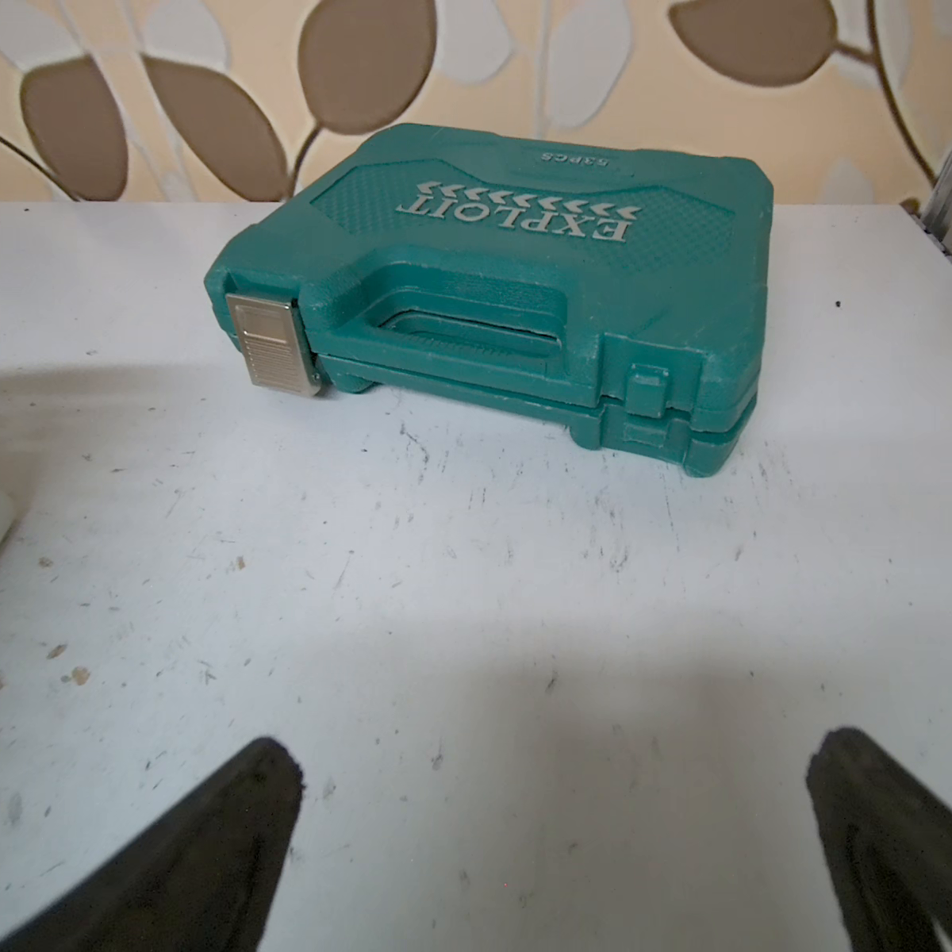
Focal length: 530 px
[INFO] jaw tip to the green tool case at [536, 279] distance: 18.0 cm
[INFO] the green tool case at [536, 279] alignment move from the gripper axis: left 0.5 cm, up 5.4 cm
